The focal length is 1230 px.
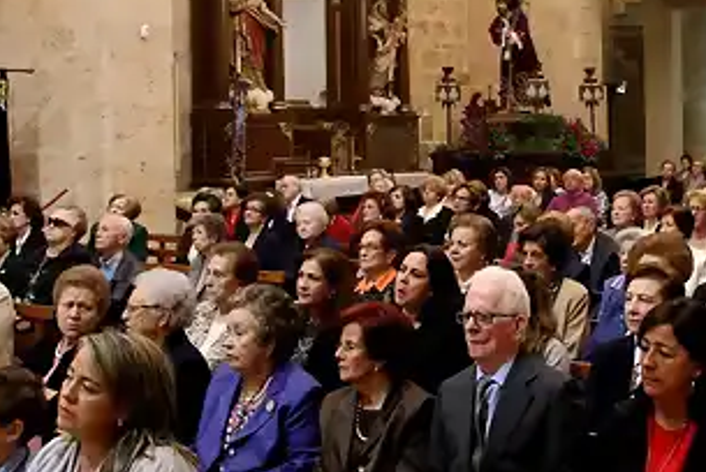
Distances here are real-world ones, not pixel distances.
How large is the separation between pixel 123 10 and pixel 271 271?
4.60 meters

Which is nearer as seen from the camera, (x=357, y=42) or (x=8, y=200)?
(x=8, y=200)

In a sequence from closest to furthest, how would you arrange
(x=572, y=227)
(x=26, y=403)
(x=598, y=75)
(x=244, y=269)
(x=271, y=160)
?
1. (x=26, y=403)
2. (x=244, y=269)
3. (x=572, y=227)
4. (x=271, y=160)
5. (x=598, y=75)

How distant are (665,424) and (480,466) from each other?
545 millimetres

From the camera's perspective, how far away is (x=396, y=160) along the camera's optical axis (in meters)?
15.3

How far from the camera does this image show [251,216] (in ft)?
27.2

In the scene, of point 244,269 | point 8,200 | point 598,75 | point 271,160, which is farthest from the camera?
point 598,75

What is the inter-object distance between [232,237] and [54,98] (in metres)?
2.96

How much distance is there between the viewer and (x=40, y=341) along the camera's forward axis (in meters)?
6.16

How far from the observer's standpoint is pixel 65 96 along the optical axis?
1085 cm

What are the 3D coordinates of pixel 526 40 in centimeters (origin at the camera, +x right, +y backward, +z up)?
(221, -1556, 250)

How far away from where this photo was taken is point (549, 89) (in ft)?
55.2

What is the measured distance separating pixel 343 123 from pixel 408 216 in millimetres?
5654

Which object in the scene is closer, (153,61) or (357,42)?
(153,61)

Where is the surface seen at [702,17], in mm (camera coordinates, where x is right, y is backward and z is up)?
(6221, -21305, 3891)

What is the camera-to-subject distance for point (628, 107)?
20.4 m

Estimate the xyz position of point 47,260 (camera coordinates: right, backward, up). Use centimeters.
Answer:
(-169, -717, -12)

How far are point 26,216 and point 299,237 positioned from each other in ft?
6.30

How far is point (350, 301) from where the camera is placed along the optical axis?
16.2 feet

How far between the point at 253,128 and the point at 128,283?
21.5 ft

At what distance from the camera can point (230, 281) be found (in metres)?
5.30

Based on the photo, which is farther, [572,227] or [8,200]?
[8,200]

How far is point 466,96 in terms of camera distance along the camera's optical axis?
17.7m
